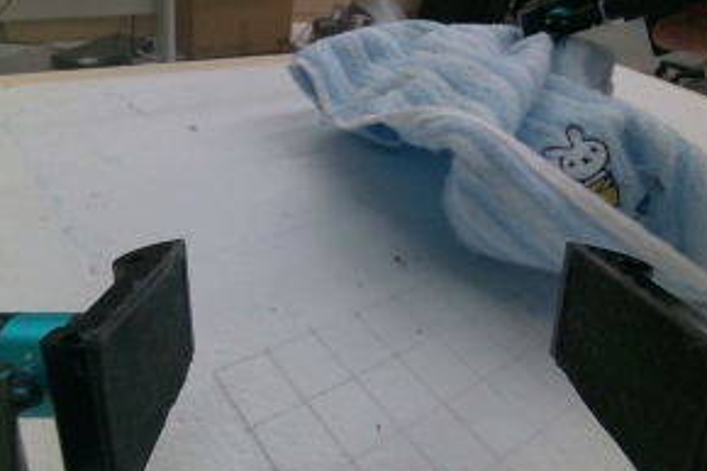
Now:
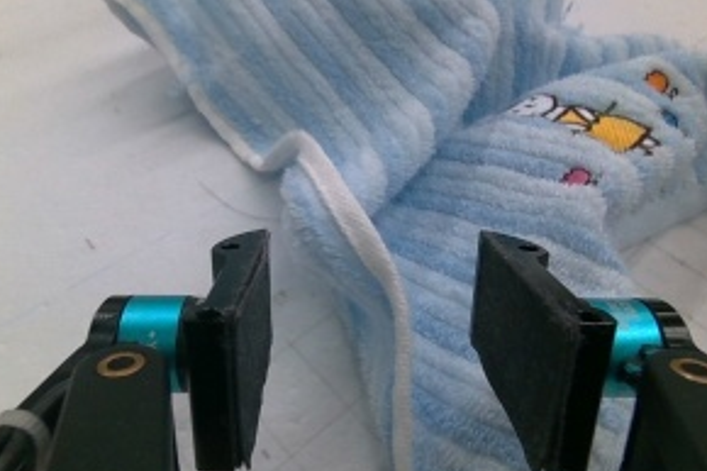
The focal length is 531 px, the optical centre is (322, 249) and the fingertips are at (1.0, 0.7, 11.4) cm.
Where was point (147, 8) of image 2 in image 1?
[318, 71]
